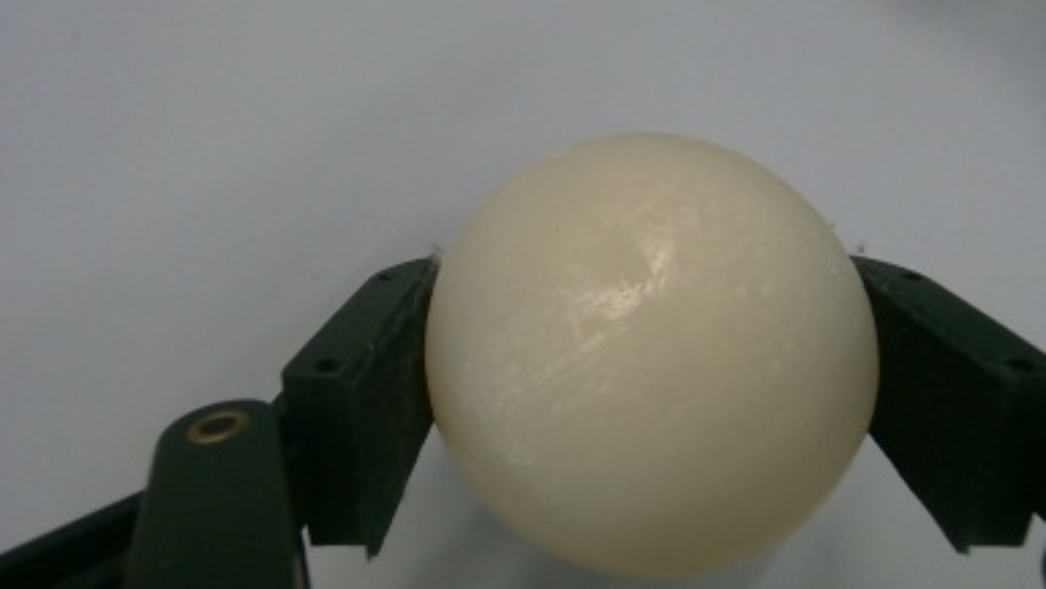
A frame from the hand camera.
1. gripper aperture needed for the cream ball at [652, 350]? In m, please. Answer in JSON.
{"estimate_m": 0.061}
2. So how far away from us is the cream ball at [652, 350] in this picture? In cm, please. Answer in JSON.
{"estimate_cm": 7.2}
